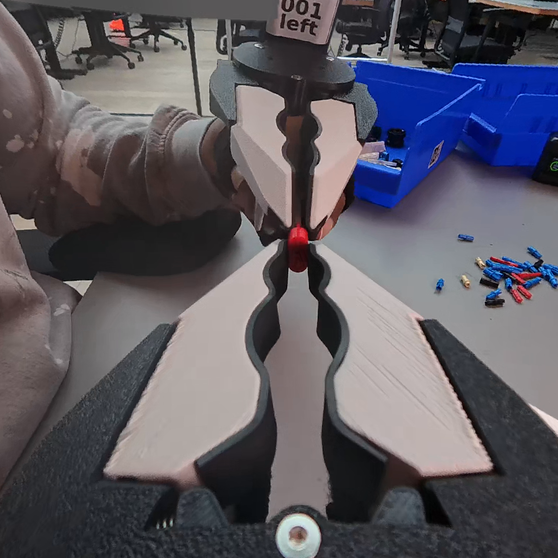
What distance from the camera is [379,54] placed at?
4956 mm

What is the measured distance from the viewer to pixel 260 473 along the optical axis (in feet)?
0.253

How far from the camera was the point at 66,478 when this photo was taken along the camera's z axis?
64 mm

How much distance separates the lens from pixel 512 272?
35.8 centimetres

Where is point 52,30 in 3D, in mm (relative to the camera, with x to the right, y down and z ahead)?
(-2456, -2718, 4526)

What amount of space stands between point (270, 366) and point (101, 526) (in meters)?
0.223

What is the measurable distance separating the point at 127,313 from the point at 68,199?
0.132 m

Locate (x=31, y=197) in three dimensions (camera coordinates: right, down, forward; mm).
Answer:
(-221, -72, 371)

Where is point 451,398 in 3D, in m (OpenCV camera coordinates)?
(0.034, 0.023, 0.074)

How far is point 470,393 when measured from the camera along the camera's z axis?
0.075 metres

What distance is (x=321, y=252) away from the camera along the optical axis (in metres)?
0.124

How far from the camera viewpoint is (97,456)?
6.7cm

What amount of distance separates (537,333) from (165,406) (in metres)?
0.323

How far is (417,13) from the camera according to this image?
15.513ft

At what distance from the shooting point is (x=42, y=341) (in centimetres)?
25.7
